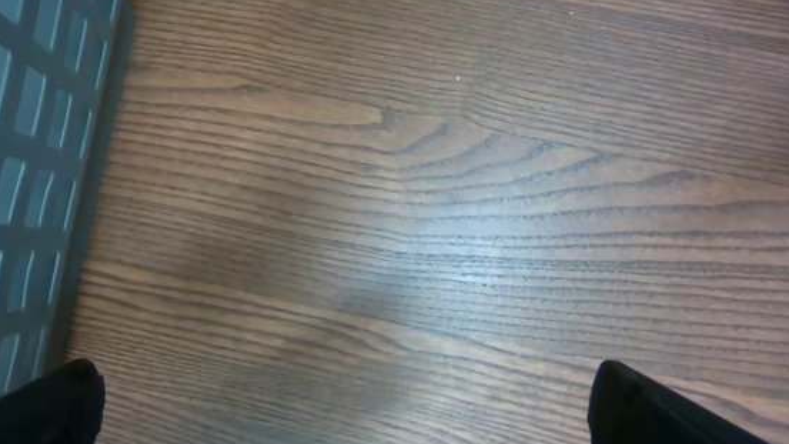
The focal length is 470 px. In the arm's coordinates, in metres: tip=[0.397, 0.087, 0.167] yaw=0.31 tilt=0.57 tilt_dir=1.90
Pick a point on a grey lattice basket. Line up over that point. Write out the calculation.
Grey lattice basket: at (6, 34)
Spot straight below the gripper: (343, 316)
Offset right in the image ≈ -0.119 m
Offset up in the image ≈ 0.106 m
Image right, in the arm's axes = (cos(yaw), sin(yaw)) = (cos(0.31), sin(0.31)) = (0.952, 0.305)
Image up, in the arm's axes = (-sin(yaw), cos(yaw)) = (-0.305, 0.952)
Move = offset right · image right + offset up · image up = -0.119 · (0.952, 0.305) + 0.106 · (-0.305, 0.952) = (-0.146, 0.065) m
Goal = tip + move = (0.397, 0.087) + (-0.146, 0.065) = (0.251, 0.152) m
Distance to move = √((-0.146)² + 0.065²) = 0.160 m
Already lined up (within 0.02 m)? 0.160 ≥ 0.02, so no
